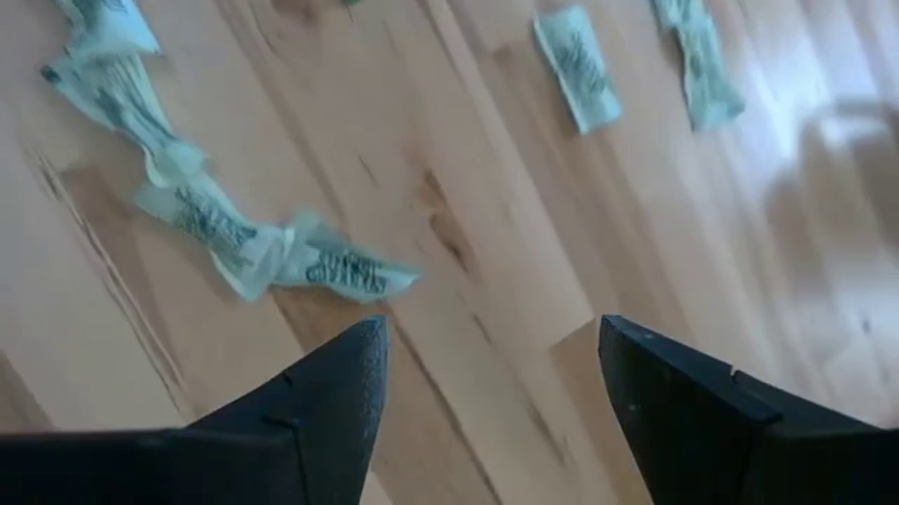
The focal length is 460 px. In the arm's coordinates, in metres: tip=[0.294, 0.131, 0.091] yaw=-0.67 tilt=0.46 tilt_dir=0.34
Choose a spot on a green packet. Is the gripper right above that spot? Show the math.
Green packet: at (326, 261)
Where the gripper would land: (421, 300)
Error right in the picture ≈ -0.041 m
Error up in the picture ≈ 0.017 m
Picture right, in the arm's axes = (cos(yaw), sin(yaw)) = (cos(-0.67), sin(-0.67)) = (0.784, -0.621)
Picture up, in the arm's axes = (-sin(yaw), cos(yaw)) = (0.621, 0.784)
Move = error right · picture right + error up · picture up = -0.041 · (0.784, -0.621) + 0.017 · (0.621, 0.784) = (-0.022, 0.039) m
Target = tip + move = (0.294, 0.131) + (-0.022, 0.039) = (0.272, 0.170) m
Length of the move = √((-0.022)² + 0.039²) = 0.045 m
Lined up (within 0.02 m)? 0.045 ≥ 0.02, so no
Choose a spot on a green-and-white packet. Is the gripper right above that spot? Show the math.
Green-and-white packet: at (563, 28)
Where the gripper would land: (421, 300)
Error right in the picture ≈ 0.074 m
Error up in the picture ≈ 0.137 m
Picture right, in the arm's axes = (cos(yaw), sin(yaw)) = (cos(-0.67), sin(-0.67)) = (0.784, -0.621)
Picture up, in the arm's axes = (-sin(yaw), cos(yaw)) = (0.621, 0.784)
Move = error right · picture right + error up · picture up = 0.074 · (0.784, -0.621) + 0.137 · (0.621, 0.784) = (0.143, 0.061) m
Target = tip + move = (0.294, 0.131) + (0.143, 0.061) = (0.437, 0.192) m
Length of the move = √(0.143² + 0.061²) = 0.155 m
Lined up (within 0.02 m)? 0.155 ≥ 0.02, so no
